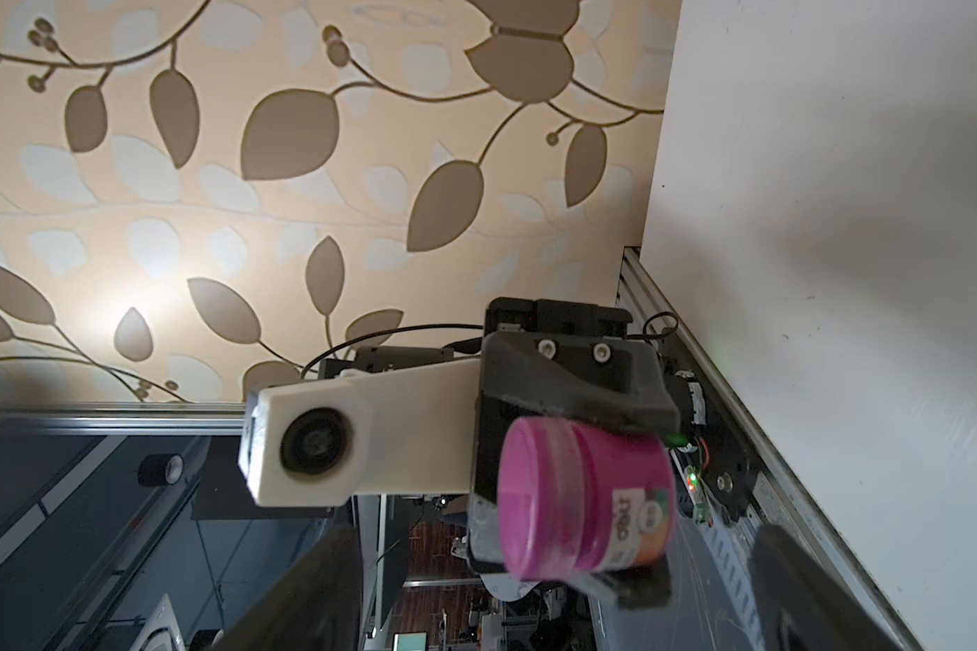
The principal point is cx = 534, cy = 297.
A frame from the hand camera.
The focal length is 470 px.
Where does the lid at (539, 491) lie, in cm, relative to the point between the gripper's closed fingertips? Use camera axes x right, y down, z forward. (-0.2, -1.1, 0.4)
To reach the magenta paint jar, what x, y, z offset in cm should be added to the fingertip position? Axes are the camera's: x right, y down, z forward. (0.8, -1.3, 0.6)
